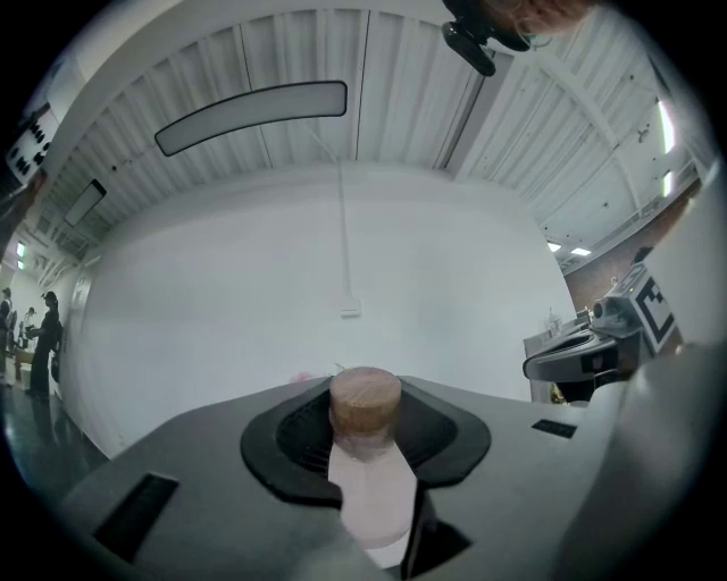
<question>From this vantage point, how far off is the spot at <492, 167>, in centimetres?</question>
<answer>The distance between the lens and the spot at <492, 167> is 130.8 cm.</answer>
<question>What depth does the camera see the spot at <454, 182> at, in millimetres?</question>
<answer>The spot at <454, 182> lies at roughly 1300 mm from the camera.</answer>
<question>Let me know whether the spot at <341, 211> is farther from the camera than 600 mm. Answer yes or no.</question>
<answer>yes</answer>
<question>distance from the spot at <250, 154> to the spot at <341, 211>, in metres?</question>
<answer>Straight-line distance, the spot at <250, 154> to the spot at <341, 211>: 1.003 m.</answer>
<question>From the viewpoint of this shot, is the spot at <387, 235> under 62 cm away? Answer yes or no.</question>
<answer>no</answer>
